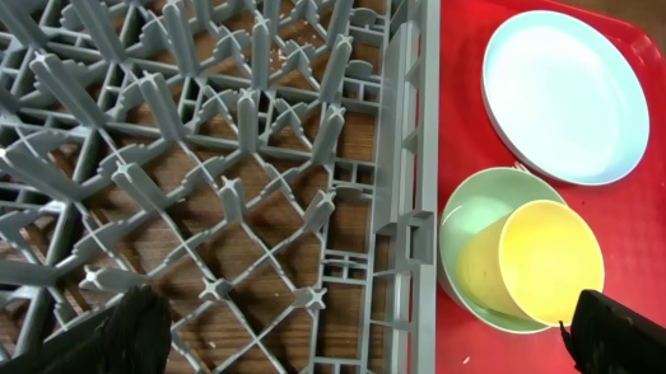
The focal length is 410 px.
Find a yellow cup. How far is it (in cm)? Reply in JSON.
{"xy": [530, 261], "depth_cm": 30.9}
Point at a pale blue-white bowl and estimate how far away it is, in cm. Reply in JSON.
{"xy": [564, 97], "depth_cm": 41.2}
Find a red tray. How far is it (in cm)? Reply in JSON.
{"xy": [638, 211], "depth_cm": 39.6}
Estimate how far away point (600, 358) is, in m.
0.084
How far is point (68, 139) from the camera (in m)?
0.277
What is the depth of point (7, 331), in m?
0.245
